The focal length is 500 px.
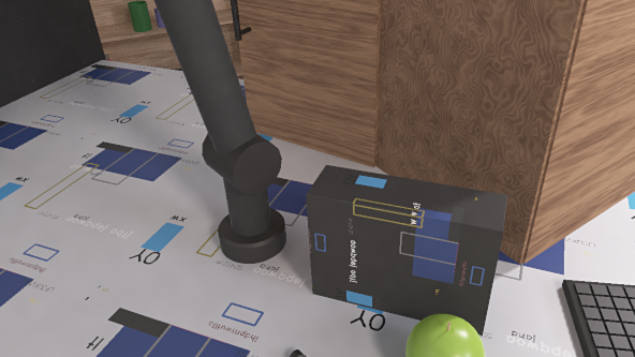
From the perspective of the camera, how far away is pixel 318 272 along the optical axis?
0.60m

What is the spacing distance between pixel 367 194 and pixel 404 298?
0.440 ft

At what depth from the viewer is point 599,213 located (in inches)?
28.68

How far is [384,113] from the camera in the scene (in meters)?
0.79

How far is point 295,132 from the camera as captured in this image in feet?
3.03

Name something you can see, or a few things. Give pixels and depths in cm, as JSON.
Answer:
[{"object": "box", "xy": [403, 243], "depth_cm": 53.3}]

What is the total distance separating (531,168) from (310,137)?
42.3cm

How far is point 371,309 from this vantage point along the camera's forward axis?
23.84 inches

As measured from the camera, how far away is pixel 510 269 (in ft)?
2.13

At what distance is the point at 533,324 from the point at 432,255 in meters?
0.16

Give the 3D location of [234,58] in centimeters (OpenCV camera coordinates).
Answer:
(-39.3, -57.0, 239.5)

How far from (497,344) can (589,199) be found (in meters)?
0.27

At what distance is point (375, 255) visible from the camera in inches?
21.91

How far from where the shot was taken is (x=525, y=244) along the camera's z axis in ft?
2.10

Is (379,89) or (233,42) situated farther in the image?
(233,42)

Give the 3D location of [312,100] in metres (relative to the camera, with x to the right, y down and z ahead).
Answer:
(-0.008, -0.135, 0.862)
